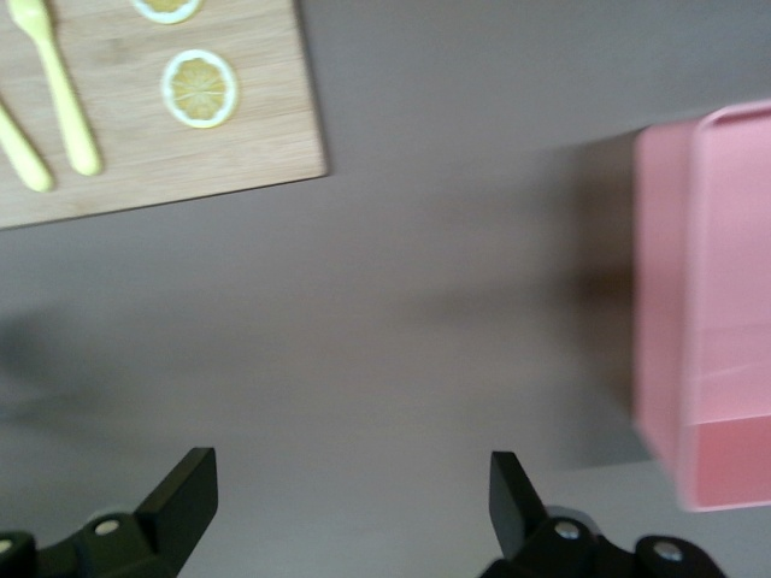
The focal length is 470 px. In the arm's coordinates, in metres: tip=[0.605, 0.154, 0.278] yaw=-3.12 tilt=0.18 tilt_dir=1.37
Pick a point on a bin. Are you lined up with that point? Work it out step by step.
Bin: at (712, 302)
Spot straight below the gripper: (386, 268)
Offset right in the picture ~ 0.306 m
Offset up in the picture ~ -0.033 m
Picture right, in the arm's axes = (cos(yaw), sin(yaw)) = (cos(-3.12), sin(-3.12)) = (-1.000, -0.022)
Picture up, in the arm's axes = (-sin(yaw), cos(yaw)) = (0.022, -1.000)
Move = offset right * picture right + offset up * picture up = 0.306 * (-1.000, -0.022) + (-0.033) * (0.022, -1.000) = (-0.307, 0.026) m
Goal = tip + move = (0.605, 0.154) + (-0.307, 0.026) = (0.298, 0.180) m
Length of the move = sqrt((-0.307)**2 + 0.026**2) = 0.308 m
Lined up (within 0.02 m)? 0.308 >= 0.02, so no
